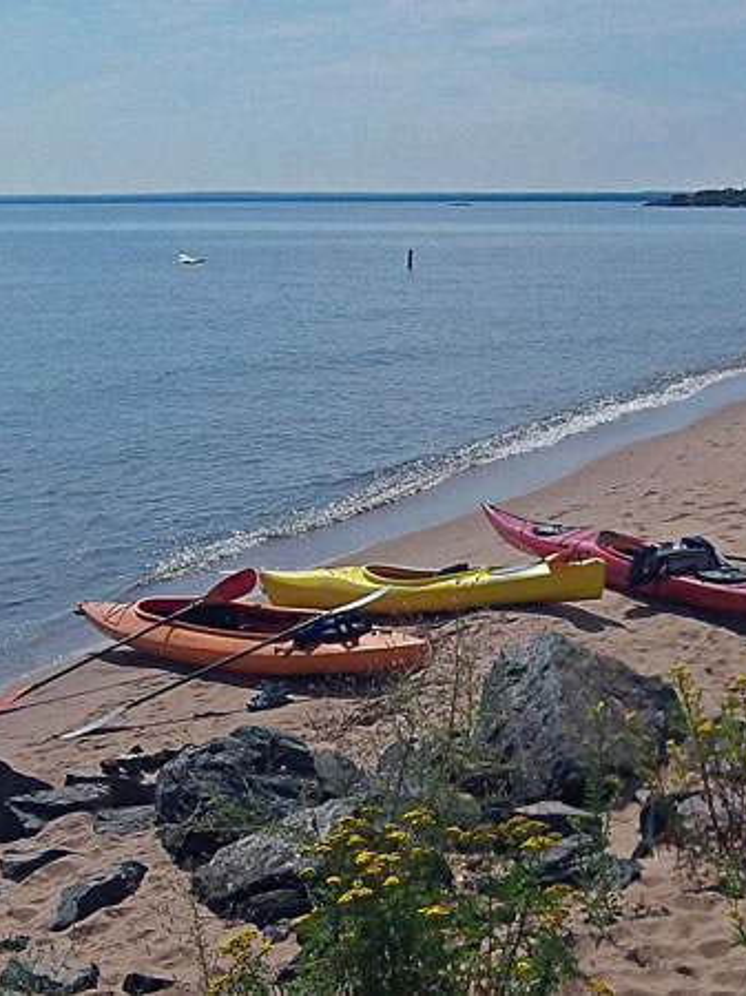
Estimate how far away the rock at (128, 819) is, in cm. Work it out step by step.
Opposite edges: (93, 824), (155, 819)
Actual span ≈ 30.8 cm
Span in pixels = √((155 - 93)² + (824 - 819)²) = 62 px
Focal length ≈ 1410 px
Depth = focal length · actual span / span in pixels = 1410 · 30.8 / 62 = 700.5 cm
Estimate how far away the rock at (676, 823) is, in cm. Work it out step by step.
Opposite edges: (640, 820), (709, 820)
Actual span ≈ 28.4 cm
Span in pixels = 709 - 640 = 69 px
Depth = focal length · actual span / span in pixels = 1410 · 28.4 / 69 = 580.3 cm
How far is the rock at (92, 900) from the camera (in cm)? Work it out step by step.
Opposite edges: (53, 914), (148, 868)
Actual span ≈ 44.5 cm
Span in pixels = √((148 - 53)² + (914 - 868)²) = 106 px
Depth = focal length · actual span / span in pixels = 1410 · 44.5 / 106 = 591.9 cm
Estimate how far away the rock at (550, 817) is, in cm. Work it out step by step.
Opposite edges: (512, 811), (596, 822)
Actual span ≈ 35.3 cm
Span in pixels = √((596 - 512)² + (822 - 811)²) = 85 px
Depth = focal length · actual span / span in pixels = 1410 · 35.3 / 85 = 585.6 cm
